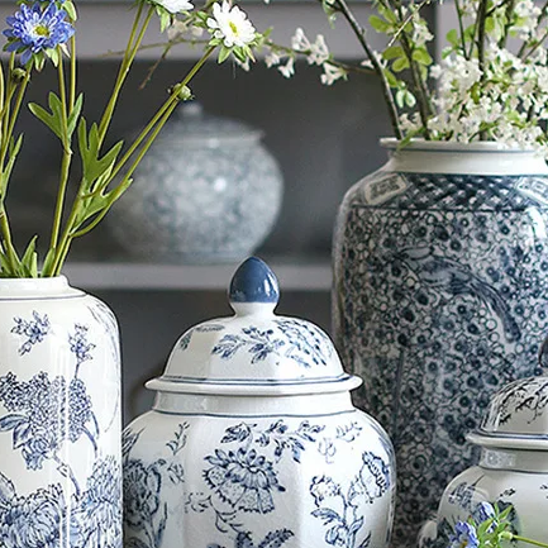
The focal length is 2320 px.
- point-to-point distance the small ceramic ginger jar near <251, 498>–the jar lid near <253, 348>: 0.1 m
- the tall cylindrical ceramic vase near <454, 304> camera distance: 1.8 m
